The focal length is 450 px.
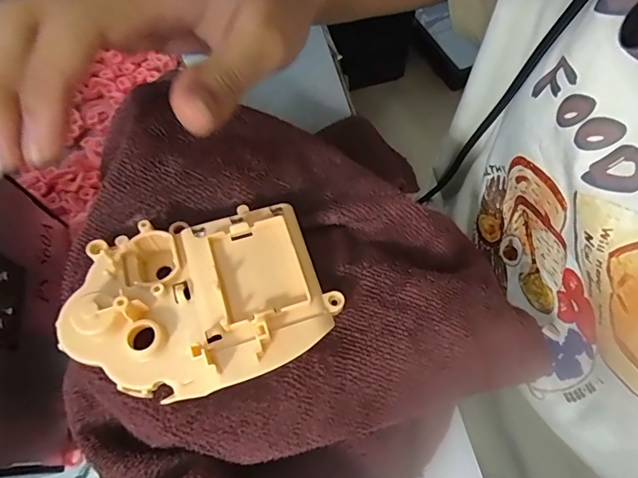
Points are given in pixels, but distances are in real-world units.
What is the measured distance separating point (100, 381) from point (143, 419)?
2.2cm

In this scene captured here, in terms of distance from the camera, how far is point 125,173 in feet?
0.667

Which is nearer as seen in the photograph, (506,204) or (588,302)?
(588,302)

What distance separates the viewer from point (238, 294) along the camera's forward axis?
0.174 meters

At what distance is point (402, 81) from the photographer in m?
1.403

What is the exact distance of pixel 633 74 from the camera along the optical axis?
0.580 ft

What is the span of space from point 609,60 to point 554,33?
0.037m

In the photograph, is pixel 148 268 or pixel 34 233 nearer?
pixel 148 268

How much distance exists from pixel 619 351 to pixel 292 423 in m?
0.149

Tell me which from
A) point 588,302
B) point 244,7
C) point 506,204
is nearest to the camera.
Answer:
point 244,7

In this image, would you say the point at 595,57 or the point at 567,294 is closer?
the point at 595,57

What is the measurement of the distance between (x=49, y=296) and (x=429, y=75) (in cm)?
140.1

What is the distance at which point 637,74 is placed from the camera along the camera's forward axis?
176 millimetres

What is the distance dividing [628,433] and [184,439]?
20.8cm

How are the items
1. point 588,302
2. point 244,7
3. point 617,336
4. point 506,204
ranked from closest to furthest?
1. point 244,7
2. point 617,336
3. point 588,302
4. point 506,204

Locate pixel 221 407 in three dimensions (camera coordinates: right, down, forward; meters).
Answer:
(-0.036, 0.063, 0.171)

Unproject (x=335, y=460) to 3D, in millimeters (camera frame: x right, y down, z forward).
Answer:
(7, 89, 180)

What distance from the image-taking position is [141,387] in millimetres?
165

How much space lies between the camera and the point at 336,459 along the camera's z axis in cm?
18.1

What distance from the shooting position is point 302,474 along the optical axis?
6.89 inches

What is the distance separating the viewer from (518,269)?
0.904 ft

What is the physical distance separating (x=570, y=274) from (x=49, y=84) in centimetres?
23.6

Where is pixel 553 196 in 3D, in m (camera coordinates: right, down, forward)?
(0.117, -0.021, 0.219)
